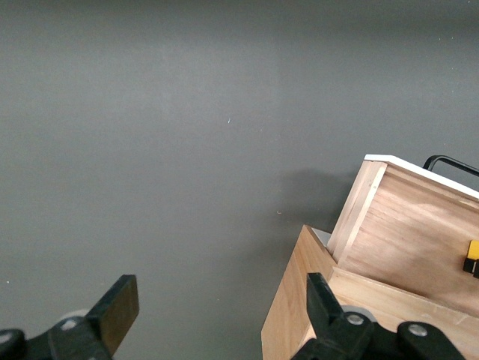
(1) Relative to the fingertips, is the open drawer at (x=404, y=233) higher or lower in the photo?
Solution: higher
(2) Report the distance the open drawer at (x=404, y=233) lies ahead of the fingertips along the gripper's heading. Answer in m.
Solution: 0.29
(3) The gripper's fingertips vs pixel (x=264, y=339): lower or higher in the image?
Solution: higher
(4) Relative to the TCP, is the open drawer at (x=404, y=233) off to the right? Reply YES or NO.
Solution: YES
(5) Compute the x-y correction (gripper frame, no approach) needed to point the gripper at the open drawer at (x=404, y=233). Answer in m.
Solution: 0.27 to the right, 0.04 down
